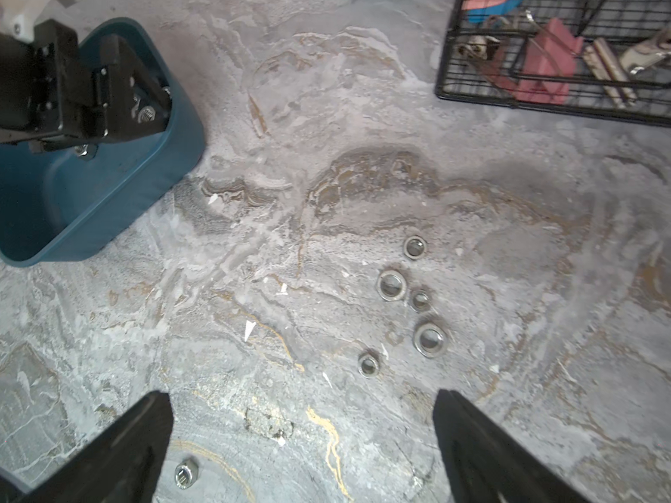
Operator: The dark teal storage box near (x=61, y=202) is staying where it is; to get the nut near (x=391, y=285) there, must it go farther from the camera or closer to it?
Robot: farther
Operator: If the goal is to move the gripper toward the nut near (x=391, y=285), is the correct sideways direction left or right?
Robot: right
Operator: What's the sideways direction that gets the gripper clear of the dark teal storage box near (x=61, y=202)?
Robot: right
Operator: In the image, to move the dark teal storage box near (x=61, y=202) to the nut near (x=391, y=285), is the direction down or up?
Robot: down
